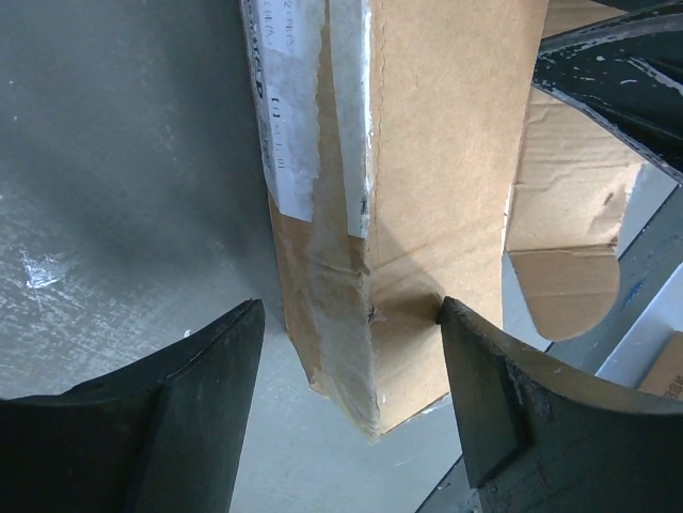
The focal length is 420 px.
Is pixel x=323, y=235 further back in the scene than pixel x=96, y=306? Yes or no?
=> No.
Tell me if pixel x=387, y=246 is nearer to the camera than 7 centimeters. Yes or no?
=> No.
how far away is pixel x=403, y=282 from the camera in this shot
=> 12.9 centimeters.
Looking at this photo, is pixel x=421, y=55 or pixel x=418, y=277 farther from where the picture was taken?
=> Pixel x=418, y=277.
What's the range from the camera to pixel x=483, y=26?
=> 10.9 centimeters.
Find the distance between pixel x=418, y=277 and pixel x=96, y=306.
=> 11.4 centimeters.
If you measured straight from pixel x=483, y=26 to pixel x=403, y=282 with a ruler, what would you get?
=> 7.4 centimeters.
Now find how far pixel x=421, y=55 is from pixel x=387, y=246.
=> 5.0 centimeters.
